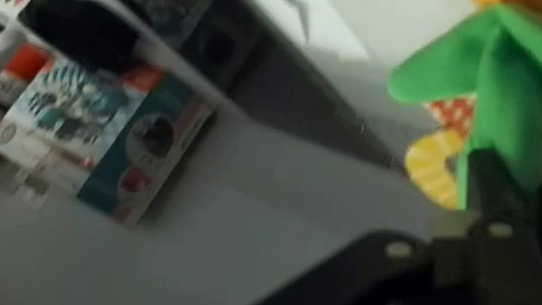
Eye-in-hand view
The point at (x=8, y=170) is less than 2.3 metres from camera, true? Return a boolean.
true
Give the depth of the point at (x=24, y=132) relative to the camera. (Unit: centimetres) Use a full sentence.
The distance from the camera to the point at (x=24, y=132) is 131.5 centimetres.
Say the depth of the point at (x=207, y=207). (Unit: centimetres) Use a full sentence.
The range from the camera to the point at (x=207, y=207) is 123.4 centimetres.
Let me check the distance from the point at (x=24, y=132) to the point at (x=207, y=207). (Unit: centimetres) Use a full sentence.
Going straight from the point at (x=24, y=132) to the point at (x=207, y=207) covers 34.5 centimetres.
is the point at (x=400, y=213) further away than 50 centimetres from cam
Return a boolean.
true
